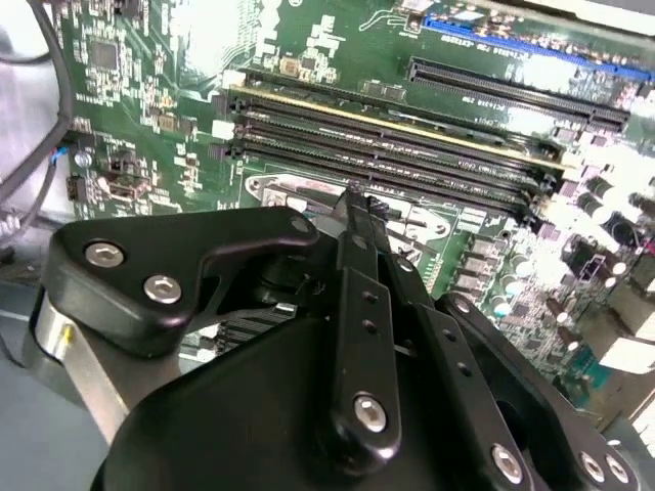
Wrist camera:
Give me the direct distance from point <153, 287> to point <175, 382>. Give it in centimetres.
1.7 centimetres
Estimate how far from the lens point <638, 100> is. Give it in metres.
0.165 metres
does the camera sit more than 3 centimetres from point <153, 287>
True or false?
true
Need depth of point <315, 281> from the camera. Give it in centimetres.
10.9 centimetres
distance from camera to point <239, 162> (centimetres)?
19.5 centimetres
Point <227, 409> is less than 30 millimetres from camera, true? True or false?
false
